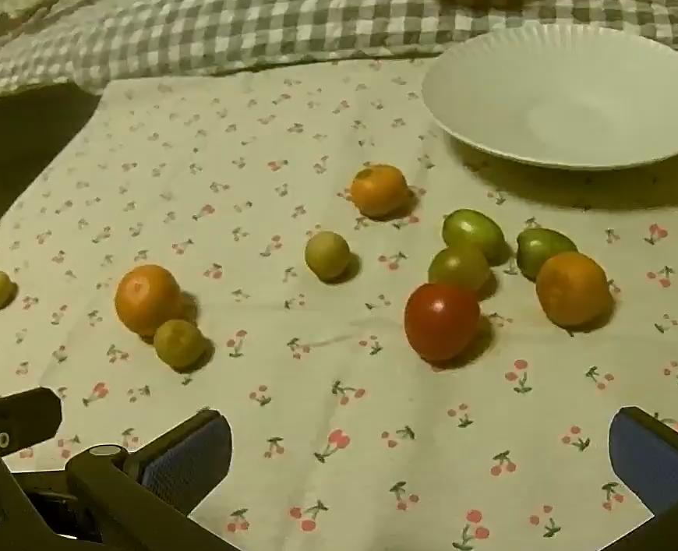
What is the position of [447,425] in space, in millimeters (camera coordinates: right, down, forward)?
(48, 69, 255)

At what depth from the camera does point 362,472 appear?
247 millimetres

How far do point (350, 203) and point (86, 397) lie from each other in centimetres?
20.9

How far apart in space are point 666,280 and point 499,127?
16.8 cm

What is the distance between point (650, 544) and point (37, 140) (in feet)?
2.837

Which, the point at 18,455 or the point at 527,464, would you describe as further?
the point at 18,455

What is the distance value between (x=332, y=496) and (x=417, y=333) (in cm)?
8.7

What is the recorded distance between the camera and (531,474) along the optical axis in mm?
227

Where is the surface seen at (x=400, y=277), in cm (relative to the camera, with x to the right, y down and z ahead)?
(3.5, 0.1, 33.0)

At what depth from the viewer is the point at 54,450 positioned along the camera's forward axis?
296 mm

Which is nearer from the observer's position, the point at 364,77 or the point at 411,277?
the point at 411,277

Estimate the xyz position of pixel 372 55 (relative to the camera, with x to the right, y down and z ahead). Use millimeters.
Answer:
(27, -205, 517)

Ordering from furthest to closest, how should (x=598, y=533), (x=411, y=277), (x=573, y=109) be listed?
(x=573, y=109)
(x=411, y=277)
(x=598, y=533)

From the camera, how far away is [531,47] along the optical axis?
43.8 cm

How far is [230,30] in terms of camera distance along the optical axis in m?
0.565

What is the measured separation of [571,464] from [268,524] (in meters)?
0.134

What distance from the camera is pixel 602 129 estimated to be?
383 mm

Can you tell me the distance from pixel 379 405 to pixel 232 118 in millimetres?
336

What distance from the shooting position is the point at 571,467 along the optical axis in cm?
22.4

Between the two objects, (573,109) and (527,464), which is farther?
(573,109)

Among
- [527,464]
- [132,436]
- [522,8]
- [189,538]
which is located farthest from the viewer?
[522,8]

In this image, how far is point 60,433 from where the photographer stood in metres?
0.304

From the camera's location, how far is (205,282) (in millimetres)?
366
